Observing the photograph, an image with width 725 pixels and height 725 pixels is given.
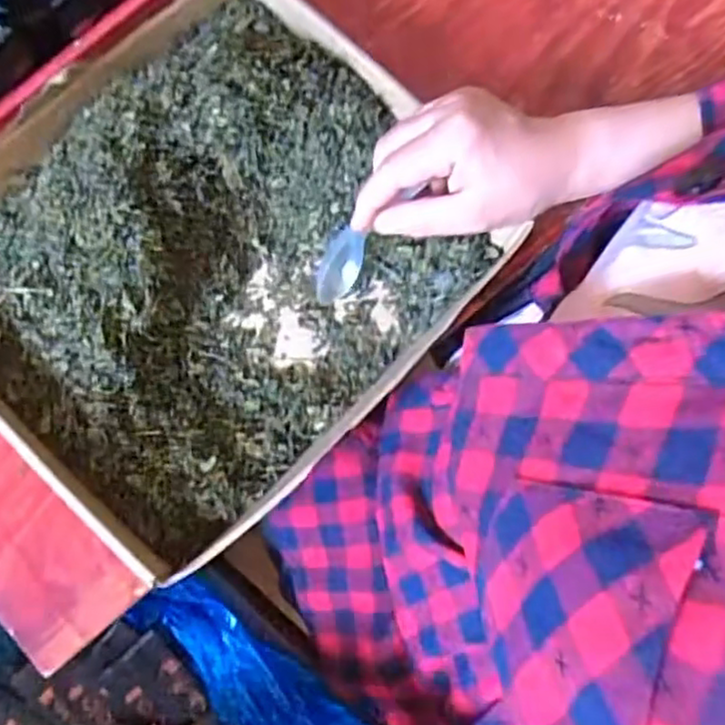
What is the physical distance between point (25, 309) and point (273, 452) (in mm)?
183

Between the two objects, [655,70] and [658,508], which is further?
[655,70]

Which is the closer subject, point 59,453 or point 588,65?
point 59,453

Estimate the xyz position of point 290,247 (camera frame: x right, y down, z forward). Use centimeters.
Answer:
(-5.4, -8.3, 49.8)

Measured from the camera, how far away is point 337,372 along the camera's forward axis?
47.8 cm

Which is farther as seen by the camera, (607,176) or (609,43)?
(609,43)

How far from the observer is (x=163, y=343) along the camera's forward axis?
0.456 meters

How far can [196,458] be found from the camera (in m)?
0.421

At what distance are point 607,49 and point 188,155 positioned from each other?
360mm

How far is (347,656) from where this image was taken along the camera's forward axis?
1.636 feet

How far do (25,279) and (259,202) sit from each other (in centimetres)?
16.6

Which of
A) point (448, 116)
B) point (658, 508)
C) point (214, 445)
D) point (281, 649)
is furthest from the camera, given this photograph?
point (281, 649)

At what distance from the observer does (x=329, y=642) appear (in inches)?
19.90

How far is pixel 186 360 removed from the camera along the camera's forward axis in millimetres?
461

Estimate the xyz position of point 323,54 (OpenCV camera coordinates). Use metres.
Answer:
(-0.028, -0.205, 0.461)

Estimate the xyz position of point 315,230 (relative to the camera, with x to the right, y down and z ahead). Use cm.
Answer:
(-3.6, -9.5, 49.5)

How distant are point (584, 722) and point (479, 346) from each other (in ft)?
0.525

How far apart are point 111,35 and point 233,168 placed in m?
0.111

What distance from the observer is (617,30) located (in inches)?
22.98

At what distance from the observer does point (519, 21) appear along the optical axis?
58.4 cm

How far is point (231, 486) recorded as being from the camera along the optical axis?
421 mm

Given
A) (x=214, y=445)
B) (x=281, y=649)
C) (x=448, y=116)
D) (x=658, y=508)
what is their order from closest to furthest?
(x=658, y=508), (x=448, y=116), (x=214, y=445), (x=281, y=649)

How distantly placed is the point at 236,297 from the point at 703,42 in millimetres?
435
